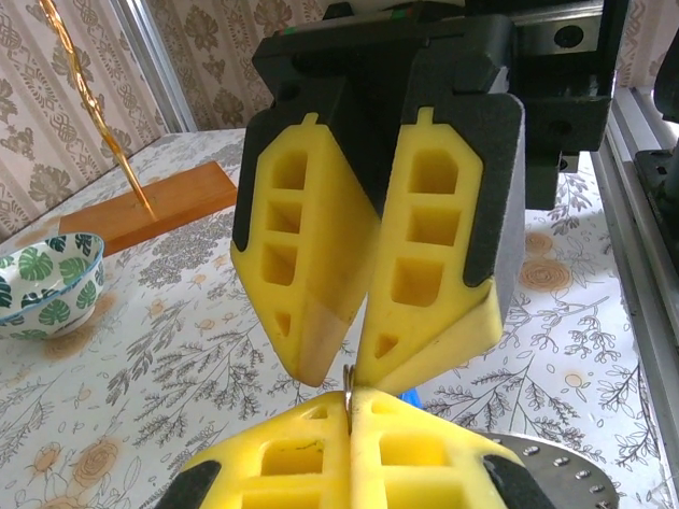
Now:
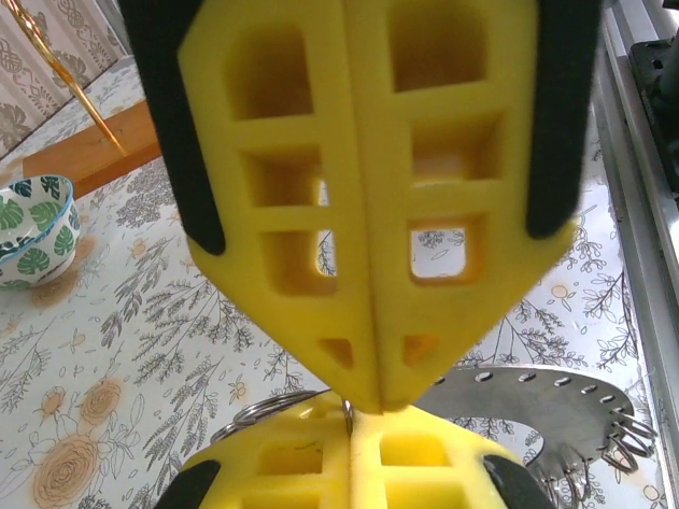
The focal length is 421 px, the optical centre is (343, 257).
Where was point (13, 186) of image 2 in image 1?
[49, 241]
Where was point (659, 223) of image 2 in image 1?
[672, 318]
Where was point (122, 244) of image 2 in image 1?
[140, 303]
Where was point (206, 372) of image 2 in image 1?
[207, 439]
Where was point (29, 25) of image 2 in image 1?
[92, 103]
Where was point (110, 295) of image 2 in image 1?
[122, 352]
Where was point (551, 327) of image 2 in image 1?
[566, 417]
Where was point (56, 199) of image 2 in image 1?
[86, 256]
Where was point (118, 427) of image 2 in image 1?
[110, 492]
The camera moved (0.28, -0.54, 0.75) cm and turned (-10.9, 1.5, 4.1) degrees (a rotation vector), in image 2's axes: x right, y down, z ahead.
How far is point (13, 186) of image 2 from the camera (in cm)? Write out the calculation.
In image 1: (49, 241)
Lens distortion: small
Corrected for the turn = (49, 241) rotated by (10.9, -1.5, -4.1) degrees = (22, 181)
Parallax in x = 22 - 13 = 9 px, too small to triangulate
Depth ≈ 38.2 cm
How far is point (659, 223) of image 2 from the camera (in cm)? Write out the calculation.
In image 1: (672, 318)
Lens distortion: small
Corrected for the turn = (672, 318) rotated by (10.9, -1.5, -4.1) degrees = (654, 214)
Parallax in y = 214 - 223 = -9 px, too small to triangulate
Depth ≈ 26.7 cm
